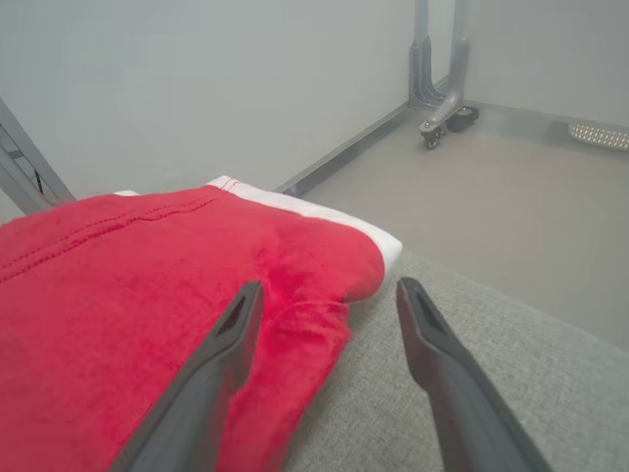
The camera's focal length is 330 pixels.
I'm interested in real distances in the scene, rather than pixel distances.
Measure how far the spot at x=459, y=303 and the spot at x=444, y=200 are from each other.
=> 0.656 meters
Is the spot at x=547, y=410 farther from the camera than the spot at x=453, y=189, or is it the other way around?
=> The spot at x=453, y=189, it's more distant.
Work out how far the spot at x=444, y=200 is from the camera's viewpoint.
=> Depth: 0.761 meters.
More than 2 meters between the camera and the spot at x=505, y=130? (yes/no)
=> No
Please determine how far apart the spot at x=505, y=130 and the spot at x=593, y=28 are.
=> Just about 0.311 meters.
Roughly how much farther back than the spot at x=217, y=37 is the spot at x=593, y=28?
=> The spot at x=593, y=28 is 0.092 meters farther back.
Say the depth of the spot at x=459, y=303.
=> The camera is 0.156 meters from the spot at x=459, y=303.
